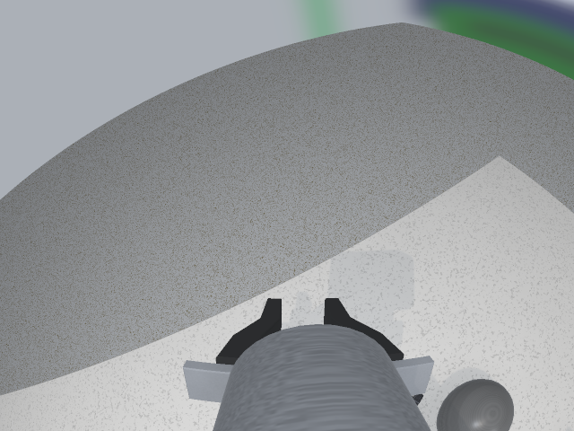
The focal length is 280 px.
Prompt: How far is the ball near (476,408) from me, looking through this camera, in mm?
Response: 121 millimetres

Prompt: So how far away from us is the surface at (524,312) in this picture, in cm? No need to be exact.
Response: 20 centimetres

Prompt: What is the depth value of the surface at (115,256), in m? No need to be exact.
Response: 1.40 metres

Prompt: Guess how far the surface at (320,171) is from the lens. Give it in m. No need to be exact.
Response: 1.51 metres

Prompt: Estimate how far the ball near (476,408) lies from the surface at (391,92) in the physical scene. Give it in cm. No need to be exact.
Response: 236 centimetres

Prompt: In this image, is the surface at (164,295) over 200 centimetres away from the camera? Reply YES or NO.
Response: NO

